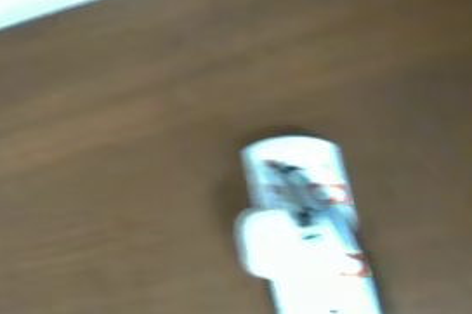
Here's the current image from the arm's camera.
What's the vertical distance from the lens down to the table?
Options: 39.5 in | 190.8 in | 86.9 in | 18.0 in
18.0 in
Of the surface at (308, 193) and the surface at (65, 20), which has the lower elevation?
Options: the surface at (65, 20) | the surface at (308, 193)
the surface at (65, 20)
